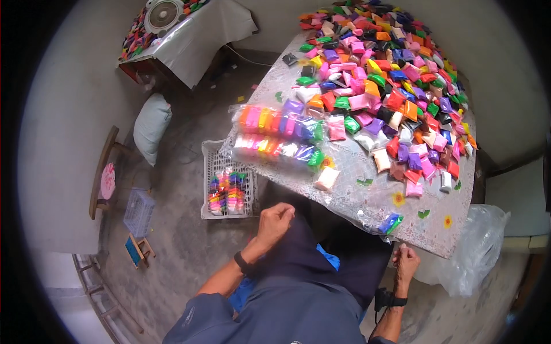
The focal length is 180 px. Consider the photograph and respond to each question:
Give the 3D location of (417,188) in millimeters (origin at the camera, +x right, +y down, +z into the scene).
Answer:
(388, 50, 422)

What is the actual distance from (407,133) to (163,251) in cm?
174.8

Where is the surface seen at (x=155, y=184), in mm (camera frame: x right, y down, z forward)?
(-1192, 115, 1271)

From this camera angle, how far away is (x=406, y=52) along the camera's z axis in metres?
0.42

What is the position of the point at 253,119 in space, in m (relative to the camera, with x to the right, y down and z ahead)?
(-0.095, -0.147, 0.469)

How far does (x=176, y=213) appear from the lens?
1.14m

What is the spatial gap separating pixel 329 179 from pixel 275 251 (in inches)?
10.75

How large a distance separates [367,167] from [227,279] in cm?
47.8

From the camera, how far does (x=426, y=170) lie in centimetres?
43.3

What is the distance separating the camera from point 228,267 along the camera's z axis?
36.9 centimetres

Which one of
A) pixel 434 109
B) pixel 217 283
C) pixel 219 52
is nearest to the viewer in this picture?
pixel 217 283

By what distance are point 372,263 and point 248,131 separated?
1.942ft

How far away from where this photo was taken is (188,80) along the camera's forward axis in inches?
36.74

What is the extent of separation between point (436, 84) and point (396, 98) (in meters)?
0.21

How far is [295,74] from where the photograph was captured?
0.59m

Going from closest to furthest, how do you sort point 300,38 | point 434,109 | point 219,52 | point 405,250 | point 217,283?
point 217,283
point 405,250
point 434,109
point 300,38
point 219,52

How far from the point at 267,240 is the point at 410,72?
686 millimetres

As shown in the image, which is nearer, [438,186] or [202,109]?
[438,186]

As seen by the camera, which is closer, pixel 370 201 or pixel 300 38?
pixel 370 201

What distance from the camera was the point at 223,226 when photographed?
3.633 feet

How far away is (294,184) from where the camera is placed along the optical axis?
0.50 meters

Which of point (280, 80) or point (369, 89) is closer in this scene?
point (369, 89)

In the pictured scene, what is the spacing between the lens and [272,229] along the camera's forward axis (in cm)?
40.2
